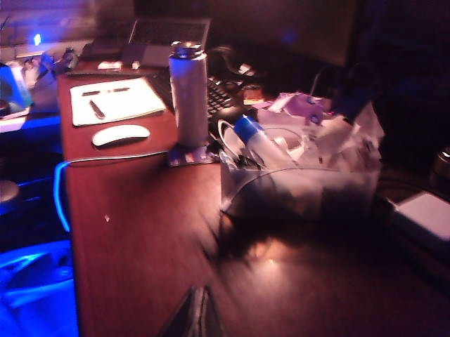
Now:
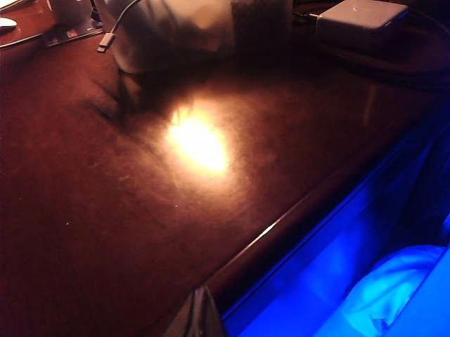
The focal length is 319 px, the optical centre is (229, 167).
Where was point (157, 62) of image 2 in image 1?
[252, 212]
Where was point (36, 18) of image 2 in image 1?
[163, 131]
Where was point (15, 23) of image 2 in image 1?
[148, 133]
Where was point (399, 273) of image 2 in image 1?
out of view
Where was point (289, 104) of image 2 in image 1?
[357, 292]
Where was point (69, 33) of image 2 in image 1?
[187, 157]
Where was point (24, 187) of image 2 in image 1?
[143, 310]
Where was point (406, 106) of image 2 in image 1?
out of view
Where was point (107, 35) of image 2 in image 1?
[226, 200]
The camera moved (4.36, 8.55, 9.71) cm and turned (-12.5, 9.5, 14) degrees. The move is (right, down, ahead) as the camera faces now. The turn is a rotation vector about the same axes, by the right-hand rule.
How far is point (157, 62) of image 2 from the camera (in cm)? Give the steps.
Match in image 1: (252, 212)
Lens distortion: small
Without the rotation = (252, 212) rotated by (12.5, -9.5, -14) degrees = (201, 142)
Disparity in y = 142 − 62 = 80 px
Pixels from centre = 142 − 167 = -25 px
Depth = (focal length × move down − pixels from centre × move ahead) ÷ disparity = (319 × 8.55 − (-25) × 9.71) ÷ 80 = (2727.45 − (-242.75)) ÷ 80 = 2970.2 ÷ 80 = 37.1 cm
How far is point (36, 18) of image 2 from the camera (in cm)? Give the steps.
Match in image 1: (163, 131)
Lens distortion: small
Without the rotation = (163, 131) rotated by (12.5, -9.5, -14) degrees = (85, 80)
Disparity in y = 80 − 18 = 62 px
Pixels from centre = 80 − 167 = -87 px
Depth = (focal length × move down − pixels from centre × move ahead) ÷ disparity = (319 × 8.55 − (-87) × 9.71) ÷ 62 = (2727.45 − (-844.77)) ÷ 62 = 3572.22 ÷ 62 = 57.6 cm
